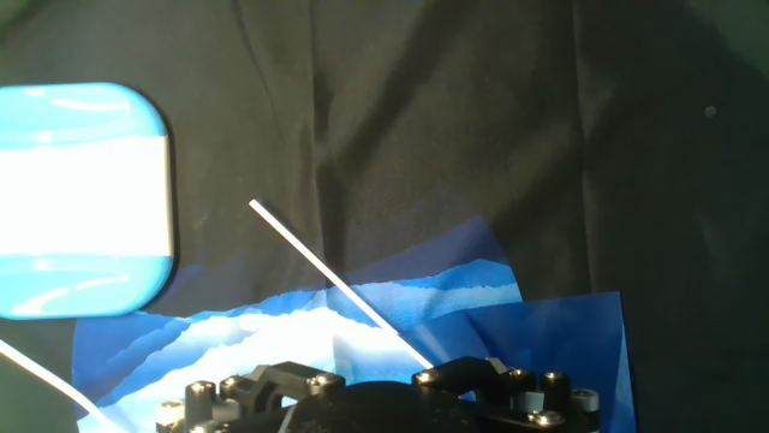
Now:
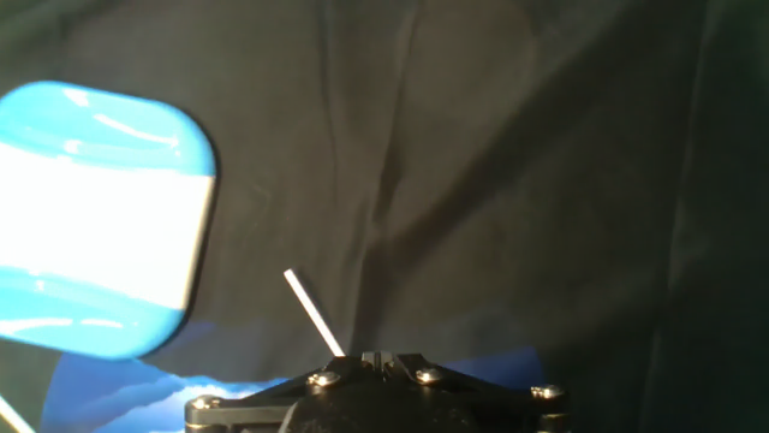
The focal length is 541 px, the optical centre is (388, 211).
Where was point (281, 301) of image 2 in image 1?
[254, 231]
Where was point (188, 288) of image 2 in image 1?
[170, 236]
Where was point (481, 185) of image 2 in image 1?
[403, 88]
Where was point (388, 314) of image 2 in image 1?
[350, 219]
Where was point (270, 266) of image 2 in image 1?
[236, 200]
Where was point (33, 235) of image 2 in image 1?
[21, 221]
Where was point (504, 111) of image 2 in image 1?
[407, 17]
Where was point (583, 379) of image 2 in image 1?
[530, 233]
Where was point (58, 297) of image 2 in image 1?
[57, 270]
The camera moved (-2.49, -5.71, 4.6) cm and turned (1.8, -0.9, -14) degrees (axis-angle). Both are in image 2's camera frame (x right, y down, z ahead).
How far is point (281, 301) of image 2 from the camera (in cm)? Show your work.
Match in image 1: (254, 231)
Lens distortion: small
Without the rotation = (254, 231) rotated by (-1.8, 0.9, 14) degrees = (260, 216)
Parallax in y = 216 − 301 = -85 px
Pixels from centre = 216 − 211 = 5 px
Depth = (focal length × move down − pixels from centre × move ahead) ÷ parallax = (541 × (-5.71) − 5 × 4.6) ÷ (-85) = (-3089.11 − 23) ÷ (-85) = -3112.11 ÷ (-85) = 36.6 cm
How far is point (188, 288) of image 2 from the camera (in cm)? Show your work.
Match in image 1: (170, 236)
Lens distortion: small
Without the rotation = (170, 236) rotated by (-1.8, 0.9, 14) degrees = (178, 200)
Parallax in y = 200 − 288 = -88 px
Pixels from centre = 200 − 211 = -11 px
Depth = (focal length × move down − pixels from centre × move ahead) ÷ parallax = (541 × (-5.71) − (-11) × 4.6) ÷ (-88) = (-3089.11 − (-50.6)) ÷ (-88) = -3038.51 ÷ (-88) = 34.5 cm
